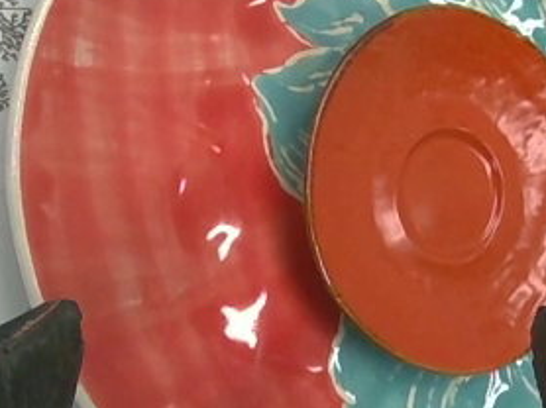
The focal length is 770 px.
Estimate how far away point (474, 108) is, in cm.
25.5
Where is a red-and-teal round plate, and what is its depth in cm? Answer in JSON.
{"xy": [207, 0], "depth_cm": 21.8}
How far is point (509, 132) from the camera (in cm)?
26.3
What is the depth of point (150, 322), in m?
0.21
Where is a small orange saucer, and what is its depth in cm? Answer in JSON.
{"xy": [452, 173], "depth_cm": 25.4}
